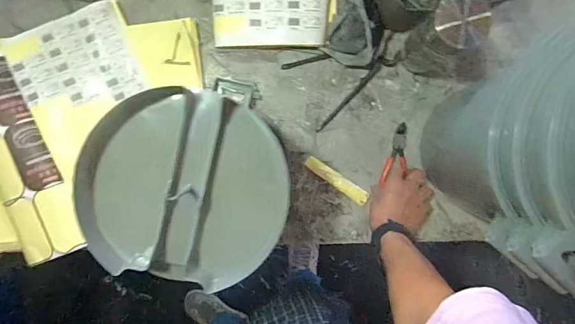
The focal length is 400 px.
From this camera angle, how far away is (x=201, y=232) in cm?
42.9

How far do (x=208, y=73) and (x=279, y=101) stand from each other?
12.4 centimetres

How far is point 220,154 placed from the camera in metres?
0.43

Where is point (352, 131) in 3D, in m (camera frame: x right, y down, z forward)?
(0.108, -0.052, 0.664)

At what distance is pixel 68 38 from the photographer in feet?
2.06

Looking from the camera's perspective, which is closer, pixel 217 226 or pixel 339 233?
pixel 217 226

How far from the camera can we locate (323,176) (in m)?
0.65

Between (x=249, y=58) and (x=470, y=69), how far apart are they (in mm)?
363

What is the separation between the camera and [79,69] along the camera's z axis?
63.6 cm

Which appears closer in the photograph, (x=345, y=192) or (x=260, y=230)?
(x=260, y=230)

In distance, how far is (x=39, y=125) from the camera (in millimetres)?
630

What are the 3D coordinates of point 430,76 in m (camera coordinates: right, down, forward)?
(0.239, -0.143, 0.664)

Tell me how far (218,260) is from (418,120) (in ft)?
1.36

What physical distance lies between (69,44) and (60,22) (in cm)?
3.4

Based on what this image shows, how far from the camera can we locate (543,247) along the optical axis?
32.8 centimetres

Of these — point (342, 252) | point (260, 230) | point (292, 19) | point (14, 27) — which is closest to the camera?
point (260, 230)

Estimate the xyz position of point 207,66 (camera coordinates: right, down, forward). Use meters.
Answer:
(-0.131, -0.157, 0.651)

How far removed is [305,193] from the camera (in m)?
0.66

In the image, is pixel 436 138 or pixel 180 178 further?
pixel 436 138

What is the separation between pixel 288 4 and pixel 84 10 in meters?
0.32

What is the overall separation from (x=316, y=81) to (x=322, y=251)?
0.75 m

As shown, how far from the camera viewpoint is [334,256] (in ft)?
4.12

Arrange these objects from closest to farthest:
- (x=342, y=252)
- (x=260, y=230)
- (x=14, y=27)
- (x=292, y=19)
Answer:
(x=260, y=230)
(x=292, y=19)
(x=14, y=27)
(x=342, y=252)
